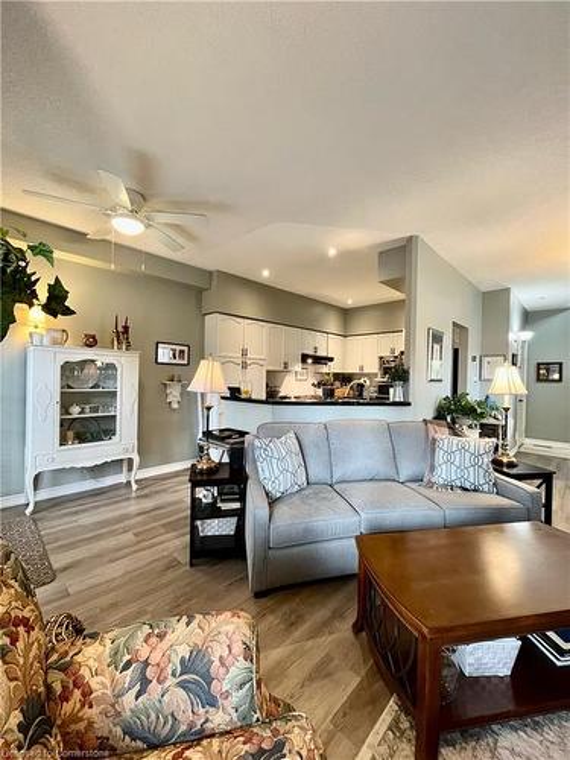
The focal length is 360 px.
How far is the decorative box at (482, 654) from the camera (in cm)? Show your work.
Edge pixels: (452, 657), (520, 647)
Physical size ≈ 27.2 cm
Size in pixels = √((520 - 452)² + (657 - 647)²) = 69 px
Depth = focal length × physical size / size in pixels = 360 × 27.2 / 69 = 141.9 cm
